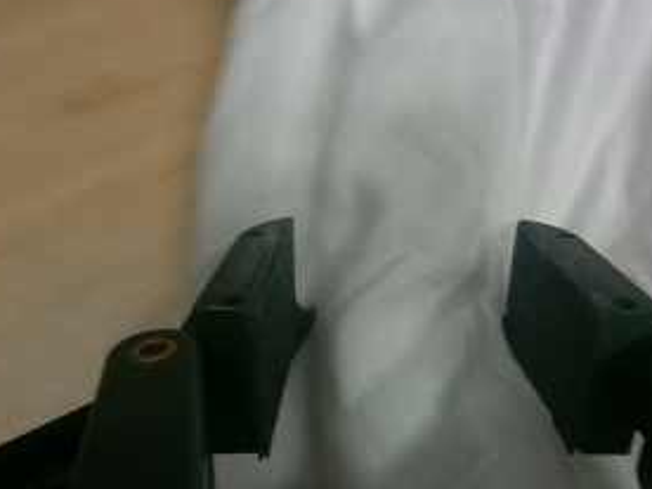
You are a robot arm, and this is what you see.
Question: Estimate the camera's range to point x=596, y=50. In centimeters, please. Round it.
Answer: 15 cm

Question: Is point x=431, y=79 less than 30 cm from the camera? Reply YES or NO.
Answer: YES

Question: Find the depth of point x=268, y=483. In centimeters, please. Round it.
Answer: 8 cm

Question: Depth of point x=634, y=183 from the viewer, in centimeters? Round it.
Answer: 12 cm

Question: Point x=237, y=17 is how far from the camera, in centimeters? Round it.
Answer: 14 cm

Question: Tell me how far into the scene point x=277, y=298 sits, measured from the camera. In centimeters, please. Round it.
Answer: 8 cm

